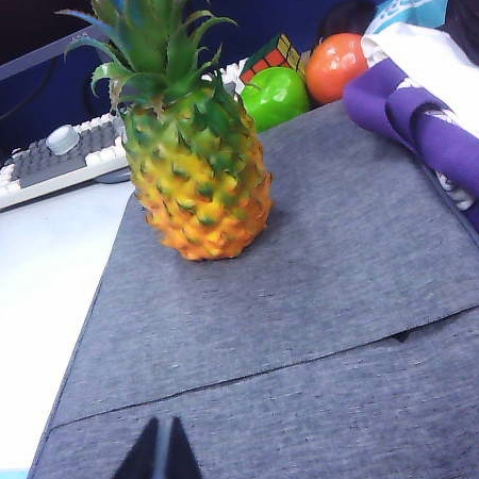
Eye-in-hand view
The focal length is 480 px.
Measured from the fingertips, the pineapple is 23.9 cm away.
